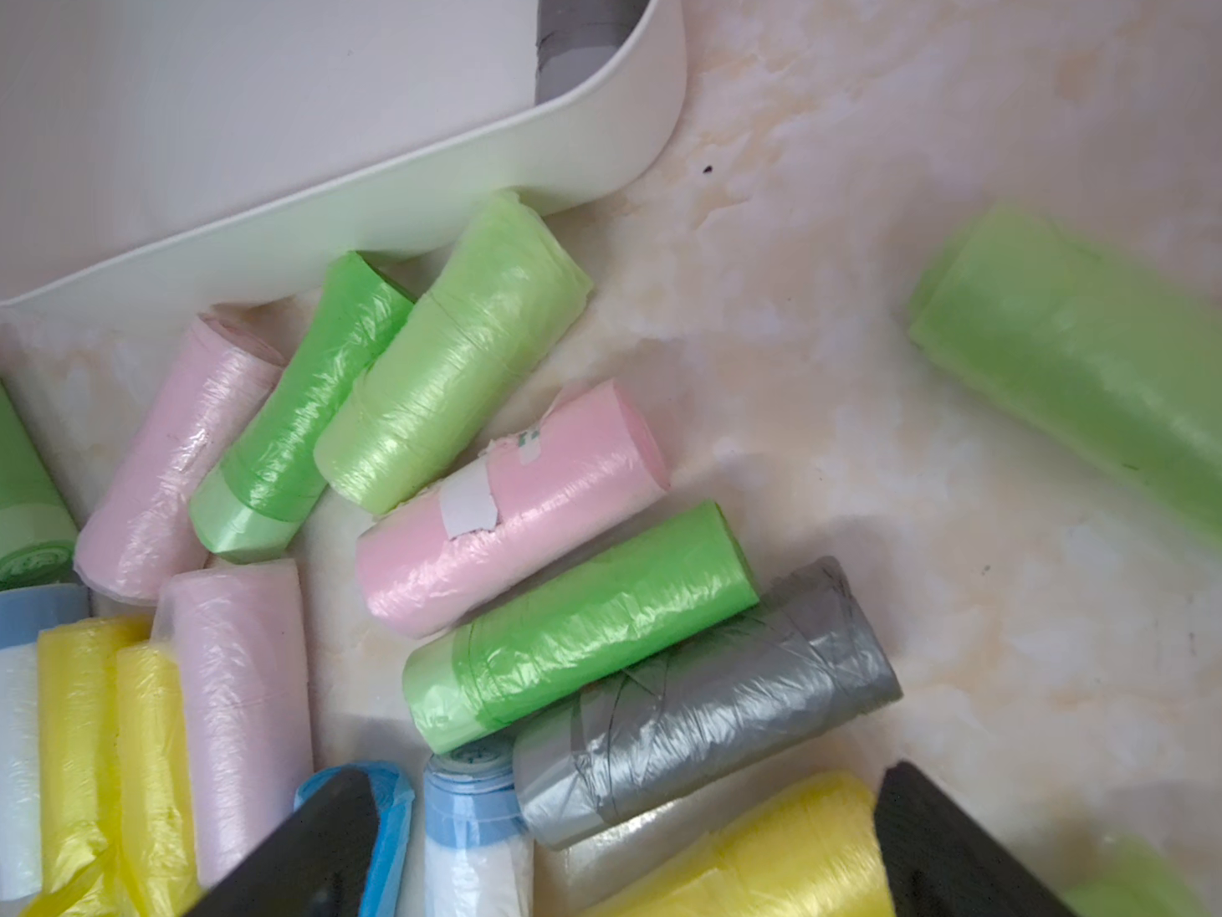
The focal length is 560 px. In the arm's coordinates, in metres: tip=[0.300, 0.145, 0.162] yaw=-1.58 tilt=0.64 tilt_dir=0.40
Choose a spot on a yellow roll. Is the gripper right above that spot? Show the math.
Yellow roll: pixel (769, 904)
Spot straight below the gripper: (705, 668)
Error right in the picture ≈ 0.022 m
Error up in the picture ≈ -0.069 m
Picture right, in the arm's axes = (cos(yaw), sin(yaw)) = (cos(-1.58), sin(-1.58)) = (-0.009, -1.000)
Picture up, in the arm's axes = (-sin(yaw), cos(yaw)) = (1.000, -0.009)
Move = error right × picture right + error up × picture up = 0.022 × (-0.009, -1.000) + (-0.069) × (1.000, -0.009) = (-0.069, -0.021) m
Target = tip + move = (0.300, 0.145) + (-0.069, -0.021) = (0.231, 0.124) m
Distance to move = √((-0.069)² + (-0.021)²) = 0.072 m
Lined up (within 0.02 m)? 0.072 ≥ 0.02, so no
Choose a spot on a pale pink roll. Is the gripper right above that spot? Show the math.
Pale pink roll: pixel (140, 545)
Spot straight below the gripper: (705, 668)
Error right in the picture ≈ -0.272 m
Error up in the picture ≈ 0.038 m
Picture right, in the arm's axes = (cos(yaw), sin(yaw)) = (cos(-1.58), sin(-1.58)) = (-0.009, -1.000)
Picture up, in the arm's axes = (-sin(yaw), cos(yaw)) = (1.000, -0.009)
Move = error right × picture right + error up × picture up = -0.272 × (-0.009, -1.000) + 0.038 × (1.000, -0.009) = (0.040, 0.272) m
Target = tip + move = (0.300, 0.145) + (0.040, 0.272) = (0.340, 0.417) m
Distance to move = √(0.040² + 0.272²) = 0.275 m
Lined up (within 0.02 m)? 0.275 ≥ 0.02, so no
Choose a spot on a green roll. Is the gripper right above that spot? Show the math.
Green roll: pixel (669, 583)
Spot straight below the gripper: (705, 668)
Error right in the picture ≈ -0.012 m
Error up in the picture ≈ 0.028 m
Picture right, in the arm's axes = (cos(yaw), sin(yaw)) = (cos(-1.58), sin(-1.58)) = (-0.009, -1.000)
Picture up, in the arm's axes = (-sin(yaw), cos(yaw)) = (1.000, -0.009)
Move = error right × picture right + error up × picture up = -0.012 × (-0.009, -1.000) + 0.028 × (1.000, -0.009) = (0.028, 0.012) m
Target = tip + move = (0.300, 0.145) + (0.028, 0.012) = (0.328, 0.157) m
Distance to move = √(0.028² + 0.012²) = 0.030 m
Lined up (within 0.02 m)? 0.030 ≥ 0.02, so no
